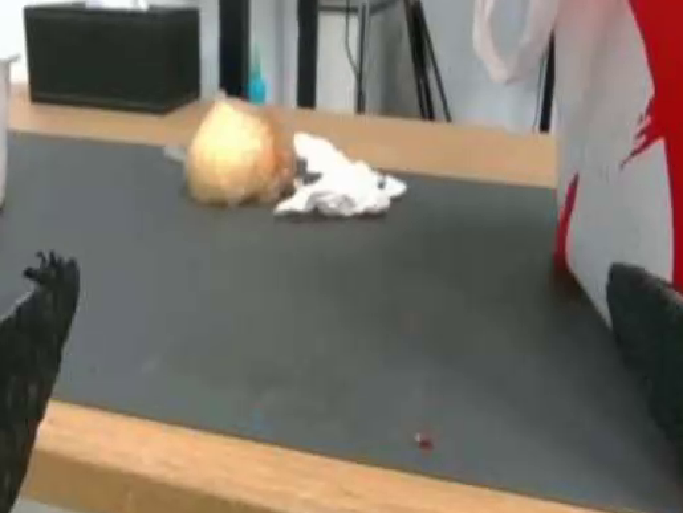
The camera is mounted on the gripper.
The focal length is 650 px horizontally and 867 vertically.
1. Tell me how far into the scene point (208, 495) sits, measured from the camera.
26.0 cm
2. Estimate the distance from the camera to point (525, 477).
27.7 cm
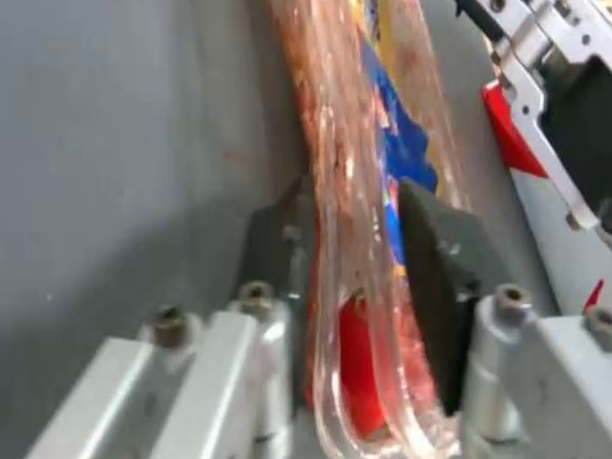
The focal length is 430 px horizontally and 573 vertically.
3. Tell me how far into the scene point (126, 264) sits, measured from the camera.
9.1 cm
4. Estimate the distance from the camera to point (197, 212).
10.9 cm
